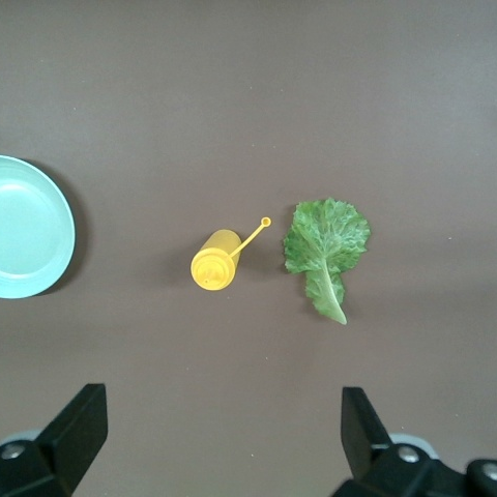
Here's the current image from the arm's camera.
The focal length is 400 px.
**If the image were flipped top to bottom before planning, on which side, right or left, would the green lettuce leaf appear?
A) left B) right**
B

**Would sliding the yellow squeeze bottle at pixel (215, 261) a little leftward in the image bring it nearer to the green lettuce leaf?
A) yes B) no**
B

